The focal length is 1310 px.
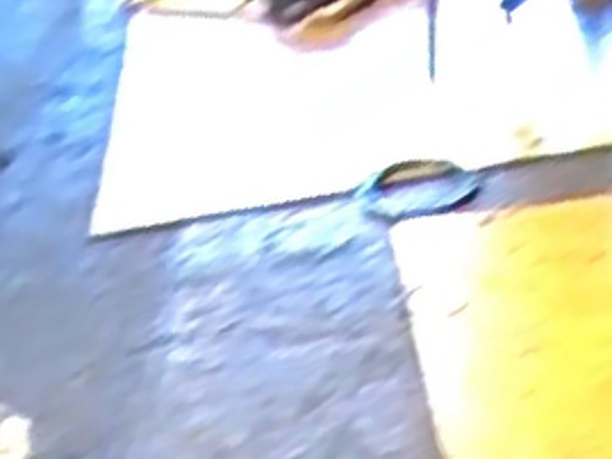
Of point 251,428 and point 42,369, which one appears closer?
point 251,428

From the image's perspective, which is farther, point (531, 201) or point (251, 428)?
point (531, 201)

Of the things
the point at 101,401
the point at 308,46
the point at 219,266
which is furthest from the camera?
the point at 308,46

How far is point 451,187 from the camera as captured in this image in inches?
71.22

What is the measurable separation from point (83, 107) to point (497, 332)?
111.4cm

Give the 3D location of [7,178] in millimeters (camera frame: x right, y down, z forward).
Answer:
(-485, -84, 2155)

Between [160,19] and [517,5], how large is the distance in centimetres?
74.2

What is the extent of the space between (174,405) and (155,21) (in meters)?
1.348

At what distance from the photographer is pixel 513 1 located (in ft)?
7.854

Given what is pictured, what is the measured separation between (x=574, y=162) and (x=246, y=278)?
1.595ft

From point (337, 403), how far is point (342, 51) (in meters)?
1.255

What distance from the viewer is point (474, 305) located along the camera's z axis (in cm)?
156.1

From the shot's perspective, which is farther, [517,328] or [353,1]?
[353,1]

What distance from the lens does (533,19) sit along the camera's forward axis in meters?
2.432

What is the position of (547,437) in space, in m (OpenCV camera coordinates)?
(0.244, 0.210, 1.327)

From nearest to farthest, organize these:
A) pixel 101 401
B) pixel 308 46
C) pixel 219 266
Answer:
1. pixel 101 401
2. pixel 219 266
3. pixel 308 46

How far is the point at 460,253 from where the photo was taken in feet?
5.488

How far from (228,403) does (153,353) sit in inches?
5.28

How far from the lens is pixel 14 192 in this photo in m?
2.137

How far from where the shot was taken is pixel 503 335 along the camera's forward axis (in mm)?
1494

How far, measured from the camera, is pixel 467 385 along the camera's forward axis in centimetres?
142.9

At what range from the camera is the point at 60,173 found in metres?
2.151

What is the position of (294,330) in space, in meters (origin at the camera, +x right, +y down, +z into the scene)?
(-0.014, 0.122, 1.587)
